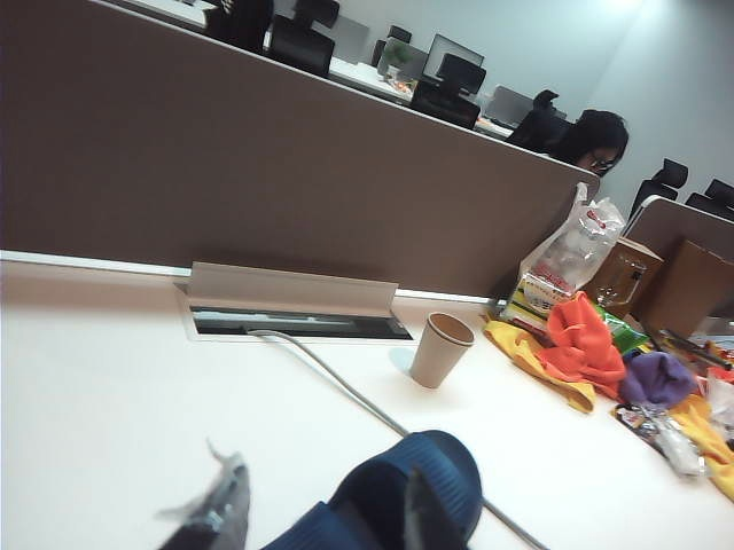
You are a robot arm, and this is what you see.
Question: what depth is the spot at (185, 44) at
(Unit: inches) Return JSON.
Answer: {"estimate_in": 23.7}

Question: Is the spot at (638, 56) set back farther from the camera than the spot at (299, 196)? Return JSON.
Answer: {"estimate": true}

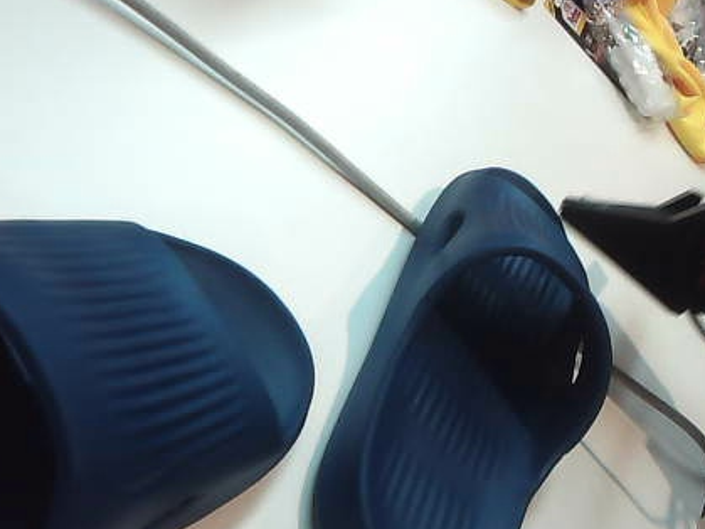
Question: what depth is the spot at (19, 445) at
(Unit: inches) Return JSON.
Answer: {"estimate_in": 8.7}

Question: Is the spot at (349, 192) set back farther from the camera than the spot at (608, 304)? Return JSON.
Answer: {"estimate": false}

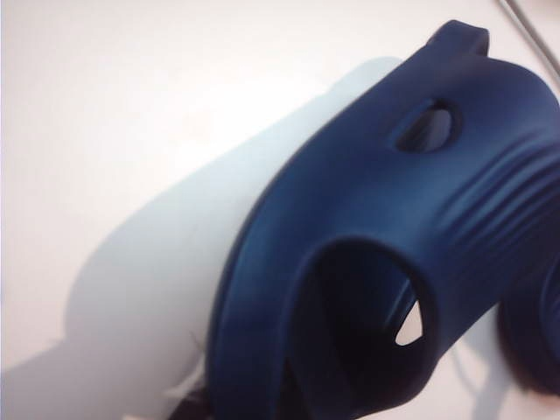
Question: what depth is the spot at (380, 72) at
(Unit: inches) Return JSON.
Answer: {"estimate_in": 11.3}

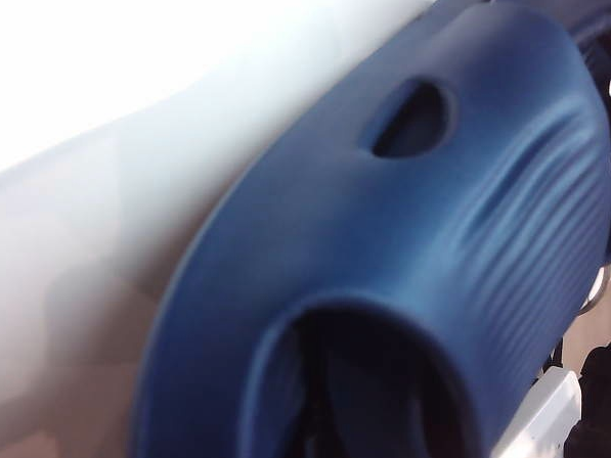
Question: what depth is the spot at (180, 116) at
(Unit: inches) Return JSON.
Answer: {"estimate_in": 5.5}

